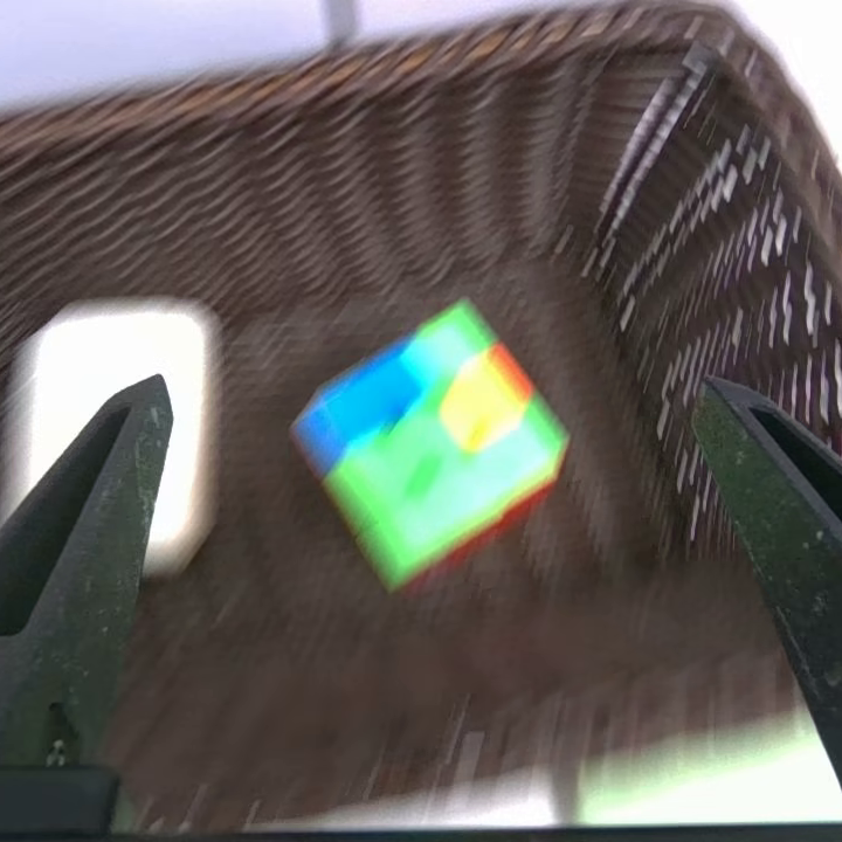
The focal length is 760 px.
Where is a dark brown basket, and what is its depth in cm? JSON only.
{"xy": [558, 165], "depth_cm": 26.7}
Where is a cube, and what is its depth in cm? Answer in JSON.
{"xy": [428, 434], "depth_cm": 26.2}
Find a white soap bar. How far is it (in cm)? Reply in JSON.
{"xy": [111, 343], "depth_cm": 28.0}
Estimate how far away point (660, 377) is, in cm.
27.8
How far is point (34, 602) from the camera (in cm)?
8.5
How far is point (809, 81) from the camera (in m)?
0.28
